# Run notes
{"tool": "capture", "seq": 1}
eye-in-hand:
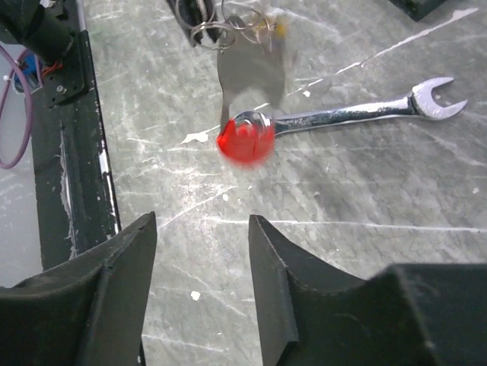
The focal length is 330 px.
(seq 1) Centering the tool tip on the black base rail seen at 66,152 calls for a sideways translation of 20 centimetres left.
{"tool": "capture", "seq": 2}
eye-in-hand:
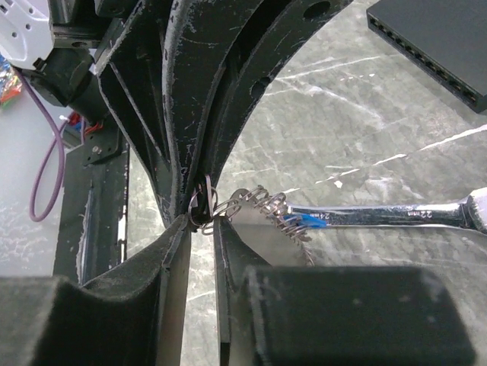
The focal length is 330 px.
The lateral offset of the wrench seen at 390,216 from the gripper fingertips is 15 centimetres right.
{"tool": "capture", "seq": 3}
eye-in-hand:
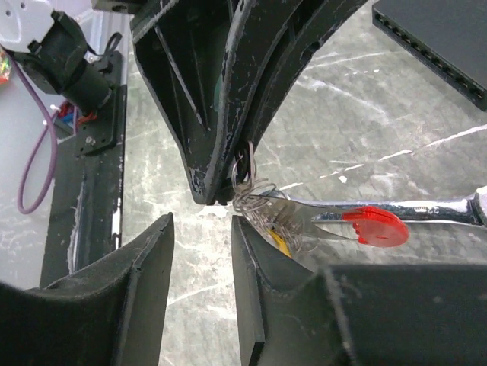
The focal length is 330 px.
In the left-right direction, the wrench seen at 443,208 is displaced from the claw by 19 centimetres right.
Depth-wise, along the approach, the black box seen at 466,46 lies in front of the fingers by 20 centimetres.
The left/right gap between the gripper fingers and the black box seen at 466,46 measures 23 centimetres right.
